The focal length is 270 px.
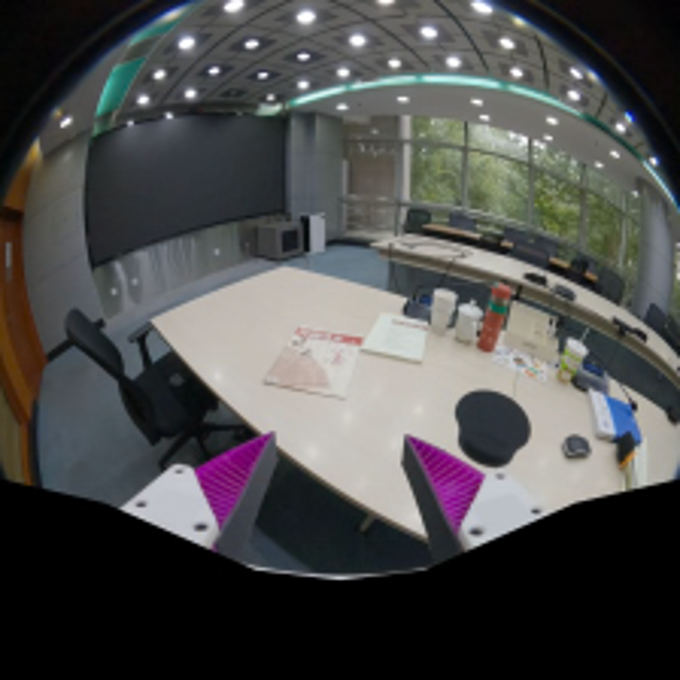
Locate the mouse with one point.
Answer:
[578,447]

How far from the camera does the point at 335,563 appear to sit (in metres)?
0.782

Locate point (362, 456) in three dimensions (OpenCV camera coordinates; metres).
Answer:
(0.043, 0.224, 0.471)

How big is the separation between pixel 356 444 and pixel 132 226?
4.012m

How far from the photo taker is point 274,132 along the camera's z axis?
354.0cm

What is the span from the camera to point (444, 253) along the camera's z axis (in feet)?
6.614

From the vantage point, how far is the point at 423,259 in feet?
6.474

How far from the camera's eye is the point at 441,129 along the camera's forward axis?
3690 mm

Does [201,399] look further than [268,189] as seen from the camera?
No

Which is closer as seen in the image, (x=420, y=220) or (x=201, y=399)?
(x=201, y=399)

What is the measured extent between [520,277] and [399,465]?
182.0 centimetres

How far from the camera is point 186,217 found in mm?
3189

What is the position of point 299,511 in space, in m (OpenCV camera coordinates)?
(-0.187, 0.778, 1.005)

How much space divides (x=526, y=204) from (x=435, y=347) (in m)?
4.985

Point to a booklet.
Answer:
(314, 368)

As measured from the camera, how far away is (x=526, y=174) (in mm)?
3250

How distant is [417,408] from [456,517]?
0.533 m

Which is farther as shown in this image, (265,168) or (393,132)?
(393,132)

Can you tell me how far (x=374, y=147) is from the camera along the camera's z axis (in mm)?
4472
